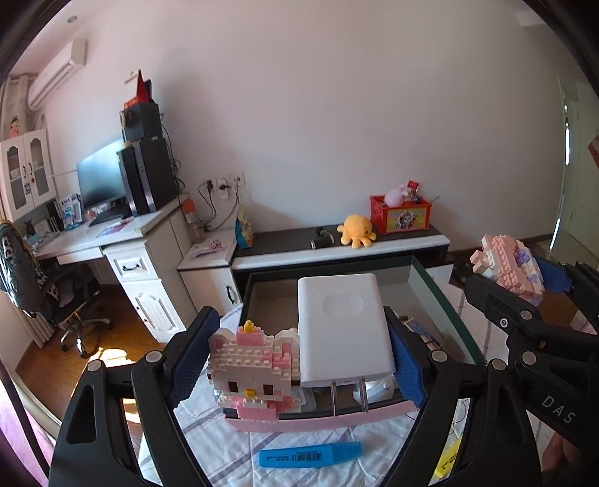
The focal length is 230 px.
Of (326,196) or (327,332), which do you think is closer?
(327,332)

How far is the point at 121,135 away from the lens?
42.60 inches

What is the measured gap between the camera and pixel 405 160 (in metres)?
1.253

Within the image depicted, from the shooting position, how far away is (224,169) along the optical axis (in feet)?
4.096

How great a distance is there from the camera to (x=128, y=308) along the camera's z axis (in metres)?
1.443

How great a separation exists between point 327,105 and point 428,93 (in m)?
0.707

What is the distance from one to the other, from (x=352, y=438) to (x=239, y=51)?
1562 mm

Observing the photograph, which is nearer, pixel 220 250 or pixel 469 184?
pixel 220 250

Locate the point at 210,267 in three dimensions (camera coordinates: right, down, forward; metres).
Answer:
(-0.412, 0.100, 1.082)

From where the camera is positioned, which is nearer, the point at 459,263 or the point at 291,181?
the point at 291,181

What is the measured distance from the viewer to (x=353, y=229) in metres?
1.129

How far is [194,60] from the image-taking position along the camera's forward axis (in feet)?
3.044

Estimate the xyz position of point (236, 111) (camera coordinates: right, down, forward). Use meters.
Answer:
(-0.326, -0.759, 1.102)

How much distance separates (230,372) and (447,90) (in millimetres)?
1786

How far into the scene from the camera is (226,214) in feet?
4.441

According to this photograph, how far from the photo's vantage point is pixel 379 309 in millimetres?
94

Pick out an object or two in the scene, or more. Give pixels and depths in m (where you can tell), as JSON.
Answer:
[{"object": "low cabinet", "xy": [337, 259]}, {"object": "white plug charger", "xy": [343, 326], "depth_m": 0.090}, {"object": "dark storage box", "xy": [318, 418], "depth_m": 0.169}, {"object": "computer", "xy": [146, 180], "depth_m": 0.925}, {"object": "blue highlighter", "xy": [311, 453]}, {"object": "red crate", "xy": [401, 214], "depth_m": 1.178}]

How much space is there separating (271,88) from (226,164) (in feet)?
1.689
